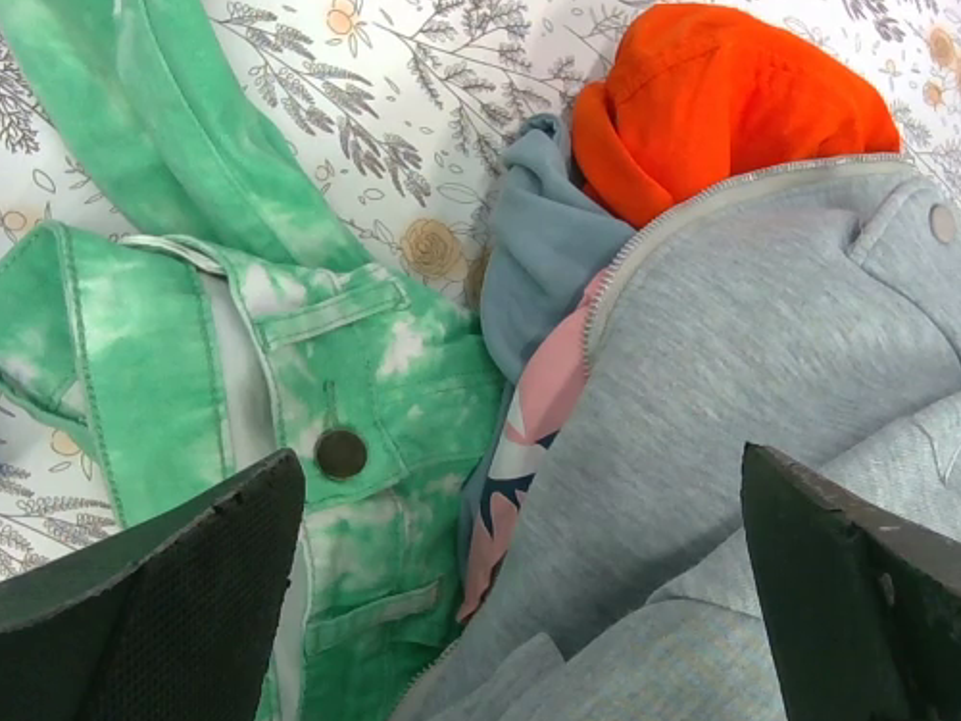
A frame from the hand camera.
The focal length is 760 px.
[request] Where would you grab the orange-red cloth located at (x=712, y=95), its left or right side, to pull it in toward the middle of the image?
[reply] left
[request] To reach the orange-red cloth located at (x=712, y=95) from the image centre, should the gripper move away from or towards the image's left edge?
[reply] away from
